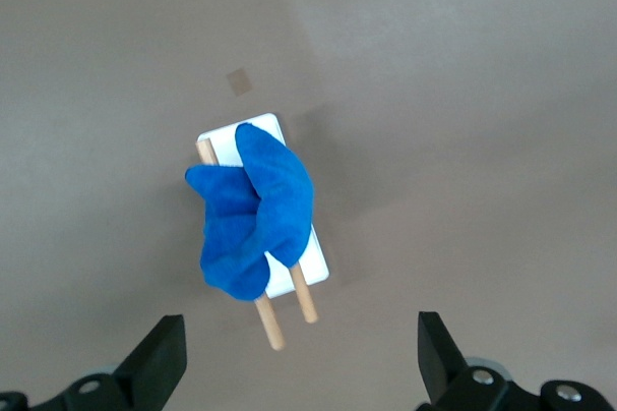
Does the blue towel @ (251, 230) lie on the left-hand or right-hand side of the gripper?
Answer: Left
What is the projected distance from the fingertips to the blue towel @ (251, 230) along the approach direction? In inches, please.
Answer: About 8.3 inches
